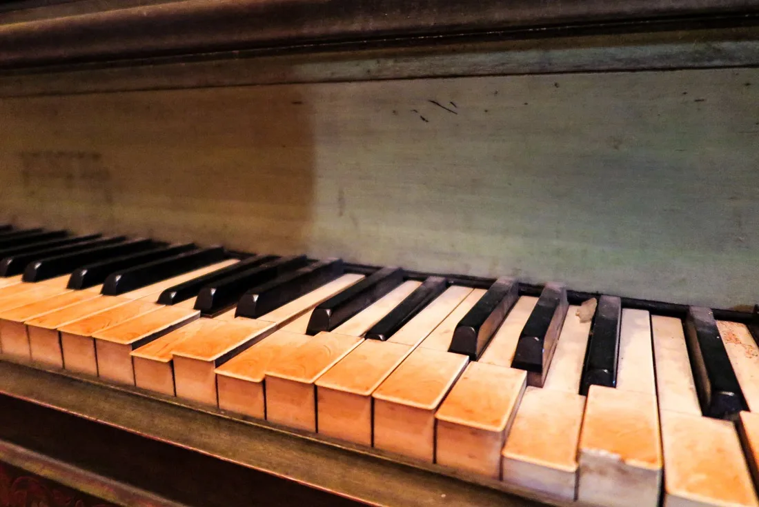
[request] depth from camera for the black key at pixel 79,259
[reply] 14.9 inches
